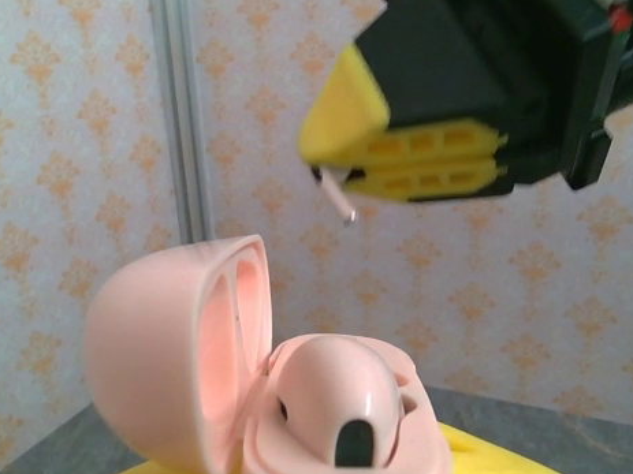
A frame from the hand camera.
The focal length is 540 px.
how far between the point at 460,216 and the point at 237,256
Measure in centimetres. Digits only.
Answer:
62.2
How far is the point at 427,86 located from the point at 527,45 (centimetres)? Digits only.
Answer:
3.3
For this image, is the camera closer to the point at 460,216 or not, when compared with the point at 527,45? Write 1 for yes and 0 for no.
Answer:
0
Quick sanity check: the point at 565,450 more than 120 cm out from the camera? Write 1 for yes and 0 for no.
Answer:
0
If I'm looking through this camera, how far away is the point at 237,256 (centimetres)? Digits only.
Answer:
7.1
Which of the point at 520,124 or the point at 298,193 is the shorter distance from the camera?
Answer:
point at 520,124
